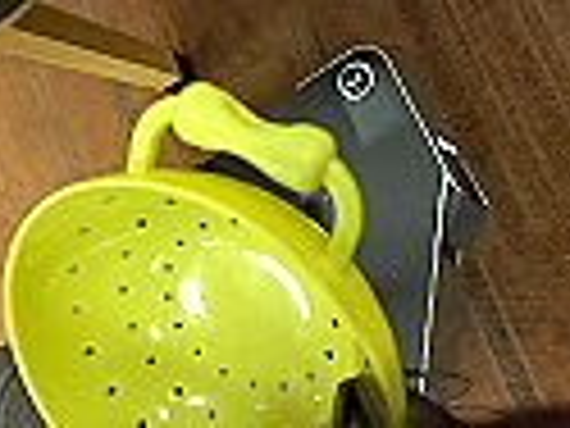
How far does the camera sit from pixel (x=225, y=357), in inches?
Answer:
6.3 in
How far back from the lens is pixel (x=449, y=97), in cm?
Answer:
82.4 cm
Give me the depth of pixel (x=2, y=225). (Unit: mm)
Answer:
1750 mm
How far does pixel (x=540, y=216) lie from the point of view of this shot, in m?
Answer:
0.768 m
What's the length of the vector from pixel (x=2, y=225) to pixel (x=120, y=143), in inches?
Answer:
31.8 in
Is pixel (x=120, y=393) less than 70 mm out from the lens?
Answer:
no
